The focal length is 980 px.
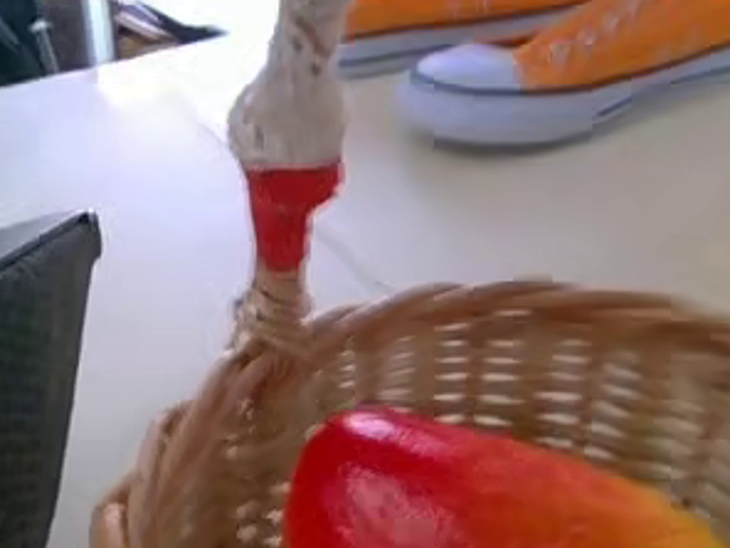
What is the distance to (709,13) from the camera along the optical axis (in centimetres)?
57.2

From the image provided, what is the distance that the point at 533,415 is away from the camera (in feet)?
0.862

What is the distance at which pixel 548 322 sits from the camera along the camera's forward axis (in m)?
0.249

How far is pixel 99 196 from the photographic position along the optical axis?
1.678 ft

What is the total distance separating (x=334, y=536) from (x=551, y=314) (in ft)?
0.282

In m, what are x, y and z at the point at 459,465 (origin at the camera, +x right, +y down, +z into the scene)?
(0.019, 0.038, 0.199)

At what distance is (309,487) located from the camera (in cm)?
20.2

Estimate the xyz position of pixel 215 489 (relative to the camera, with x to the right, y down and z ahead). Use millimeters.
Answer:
(-33, 48, 219)

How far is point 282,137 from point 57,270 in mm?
103

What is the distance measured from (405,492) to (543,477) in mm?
28

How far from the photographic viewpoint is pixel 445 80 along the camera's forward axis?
0.511 metres

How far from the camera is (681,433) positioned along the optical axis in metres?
0.256

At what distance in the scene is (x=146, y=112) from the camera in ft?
1.967

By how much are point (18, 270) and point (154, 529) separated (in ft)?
0.389

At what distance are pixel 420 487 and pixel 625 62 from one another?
1.331 ft

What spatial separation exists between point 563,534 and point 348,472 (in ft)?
0.142

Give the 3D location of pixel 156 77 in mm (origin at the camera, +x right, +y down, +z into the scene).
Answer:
(-140, -132, 643)

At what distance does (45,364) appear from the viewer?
8.5 cm
